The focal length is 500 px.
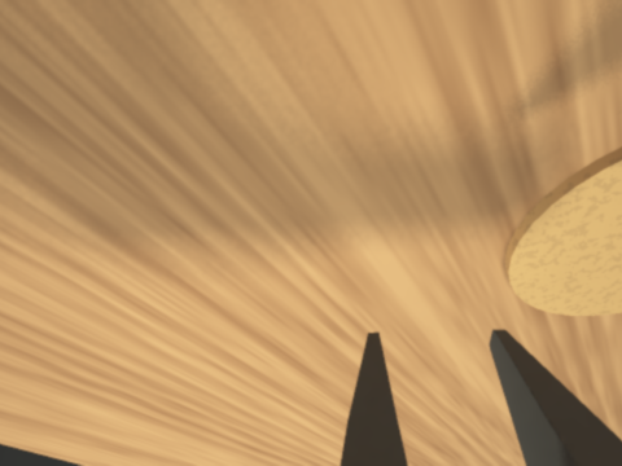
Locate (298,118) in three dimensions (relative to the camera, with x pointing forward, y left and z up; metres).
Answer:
(0.116, 0.003, 0.027)

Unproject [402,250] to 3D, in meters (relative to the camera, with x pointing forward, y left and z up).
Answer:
(0.159, -0.029, -0.006)

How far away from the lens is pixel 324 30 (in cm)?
10.0

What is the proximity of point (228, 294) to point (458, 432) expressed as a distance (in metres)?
0.21

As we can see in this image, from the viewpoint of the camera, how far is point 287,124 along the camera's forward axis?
0.386 ft

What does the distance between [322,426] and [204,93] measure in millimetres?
225

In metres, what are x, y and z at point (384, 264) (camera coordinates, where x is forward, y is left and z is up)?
(0.164, -0.024, -0.010)

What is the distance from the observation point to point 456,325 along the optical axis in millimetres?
200

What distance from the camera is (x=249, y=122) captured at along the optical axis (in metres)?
0.12

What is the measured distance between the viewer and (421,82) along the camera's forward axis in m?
0.11

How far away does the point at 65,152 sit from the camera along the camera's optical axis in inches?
4.72

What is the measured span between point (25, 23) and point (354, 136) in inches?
2.83

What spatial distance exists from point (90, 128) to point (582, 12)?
0.356 feet

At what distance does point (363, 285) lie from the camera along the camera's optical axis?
173 mm

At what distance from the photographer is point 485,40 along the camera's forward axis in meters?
0.10

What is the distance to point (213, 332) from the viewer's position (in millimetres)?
192
